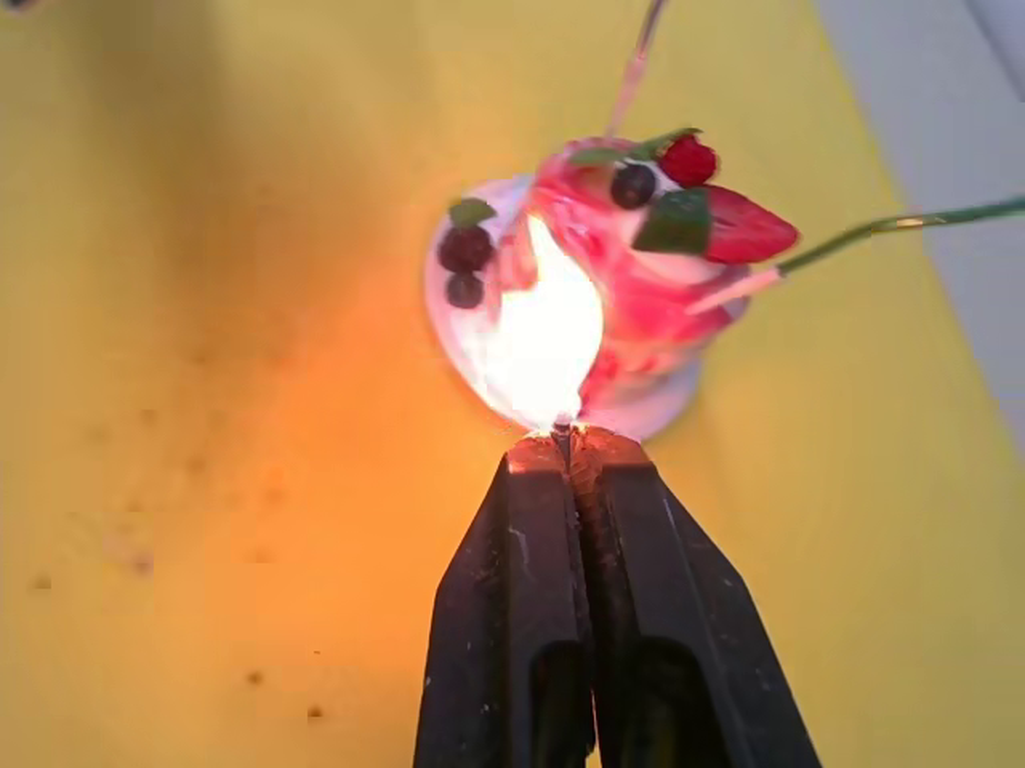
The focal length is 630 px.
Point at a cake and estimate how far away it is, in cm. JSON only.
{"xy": [617, 272], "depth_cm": 20.0}
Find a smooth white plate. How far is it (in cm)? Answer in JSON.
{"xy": [667, 400], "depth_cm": 24.6}
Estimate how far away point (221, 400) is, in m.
0.20
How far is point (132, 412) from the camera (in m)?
0.19
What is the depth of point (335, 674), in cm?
18.3
